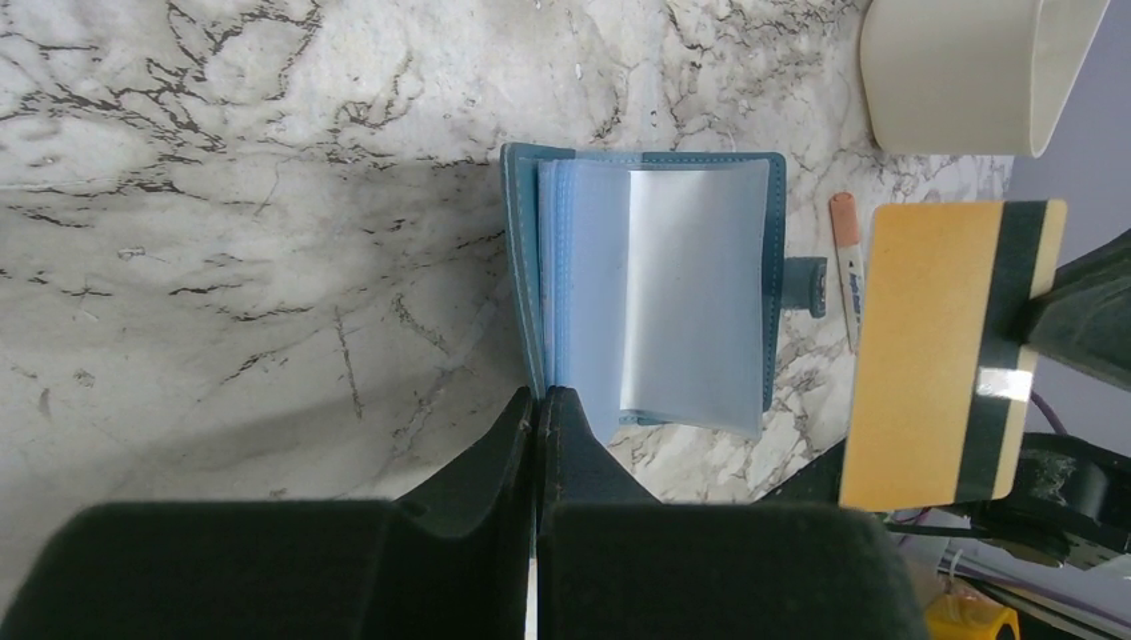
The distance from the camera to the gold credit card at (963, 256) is 14 centimeters.
